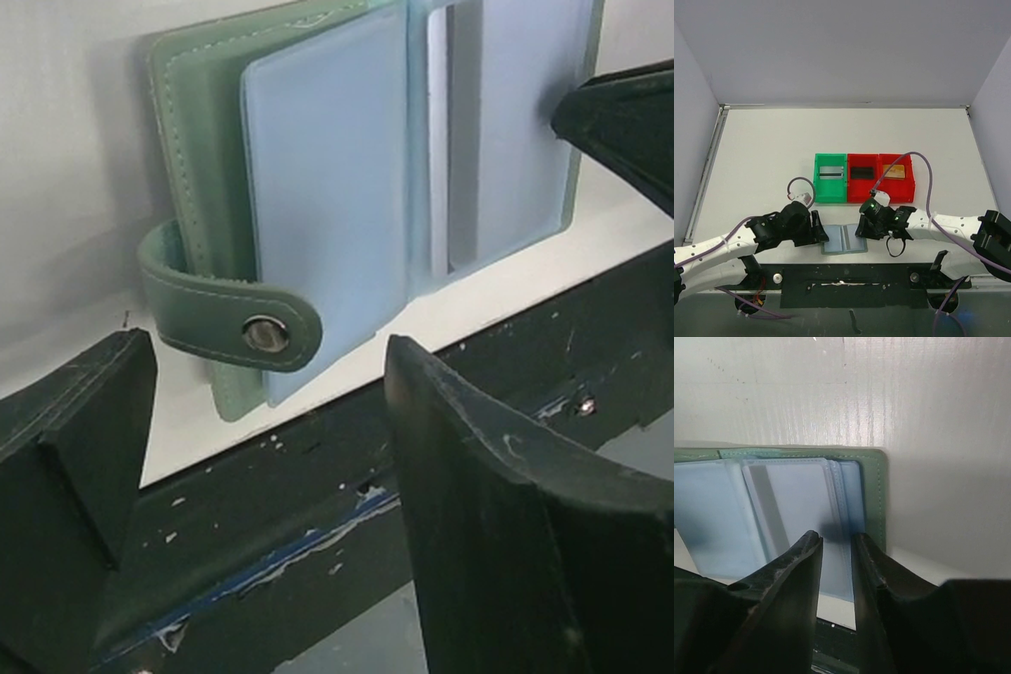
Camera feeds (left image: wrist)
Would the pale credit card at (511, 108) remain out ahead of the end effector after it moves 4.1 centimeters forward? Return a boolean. True
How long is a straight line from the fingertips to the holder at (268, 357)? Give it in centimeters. Approximately 2.1 centimeters
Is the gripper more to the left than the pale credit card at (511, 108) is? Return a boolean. True
